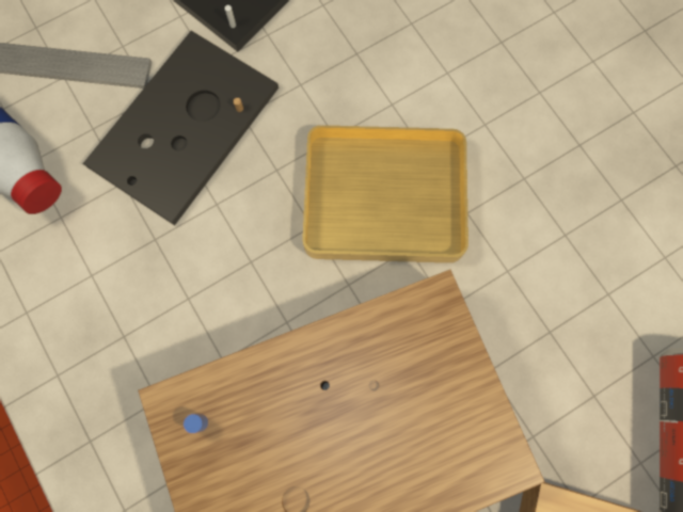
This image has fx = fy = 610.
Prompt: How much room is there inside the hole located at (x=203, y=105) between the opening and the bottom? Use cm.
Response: 0.5 cm.

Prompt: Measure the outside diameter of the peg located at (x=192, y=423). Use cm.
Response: 1.0 cm.

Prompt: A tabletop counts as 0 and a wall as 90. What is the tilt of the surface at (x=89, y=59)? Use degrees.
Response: 0°.

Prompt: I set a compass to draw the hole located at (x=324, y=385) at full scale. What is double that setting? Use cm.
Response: 0.6 cm.

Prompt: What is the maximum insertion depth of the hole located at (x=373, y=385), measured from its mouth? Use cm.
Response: 0.3 cm.

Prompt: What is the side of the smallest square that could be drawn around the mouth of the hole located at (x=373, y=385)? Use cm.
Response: 0.6 cm.

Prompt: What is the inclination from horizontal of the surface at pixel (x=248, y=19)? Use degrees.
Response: 0°.

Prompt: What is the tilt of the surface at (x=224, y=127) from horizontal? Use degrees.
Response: 0°.

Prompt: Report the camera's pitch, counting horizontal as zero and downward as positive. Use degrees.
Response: 77°.

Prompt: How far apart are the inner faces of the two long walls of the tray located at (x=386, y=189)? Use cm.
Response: 9.2 cm.

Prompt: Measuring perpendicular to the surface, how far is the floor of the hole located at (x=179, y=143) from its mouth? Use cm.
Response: 0.6 cm.

